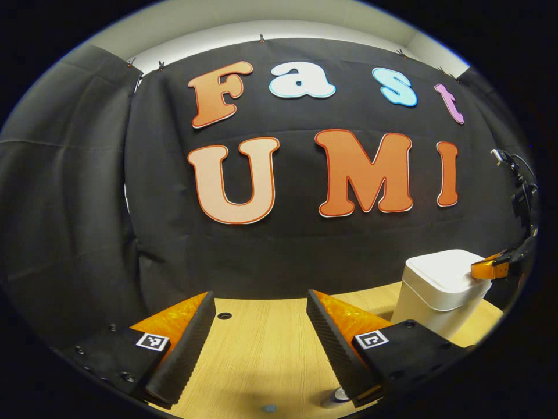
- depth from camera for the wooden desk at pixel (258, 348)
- 37.9 cm
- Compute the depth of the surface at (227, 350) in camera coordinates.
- 36.4 cm
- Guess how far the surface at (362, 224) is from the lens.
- 59.2 cm
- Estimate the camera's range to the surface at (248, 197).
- 57.6 cm
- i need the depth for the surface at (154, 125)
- 52.9 cm
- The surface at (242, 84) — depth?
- 53.6 cm
